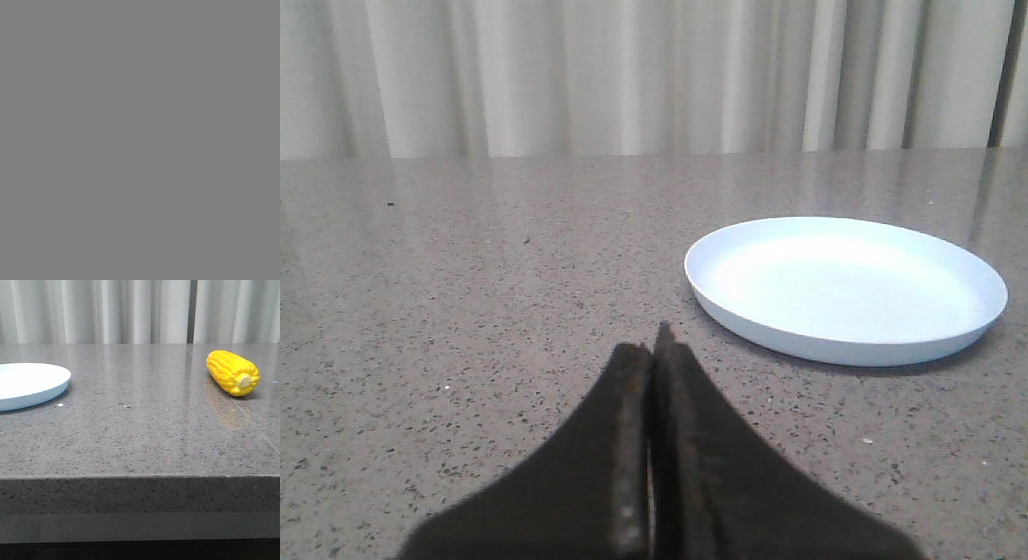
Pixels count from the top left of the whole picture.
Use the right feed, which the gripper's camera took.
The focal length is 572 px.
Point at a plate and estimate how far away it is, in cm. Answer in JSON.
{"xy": [847, 345], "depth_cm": 27.4}
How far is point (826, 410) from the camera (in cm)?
25.5
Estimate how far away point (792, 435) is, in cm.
24.0
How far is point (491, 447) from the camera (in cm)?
23.6
